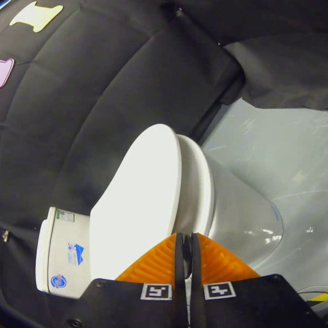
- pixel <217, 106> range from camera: 101.8 centimetres
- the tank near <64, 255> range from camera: 40.8 centimetres
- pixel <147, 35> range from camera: 58.7 centimetres
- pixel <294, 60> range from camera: 44.4 centimetres
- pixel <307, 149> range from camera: 53.6 centimetres
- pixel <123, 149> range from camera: 93.0 centimetres
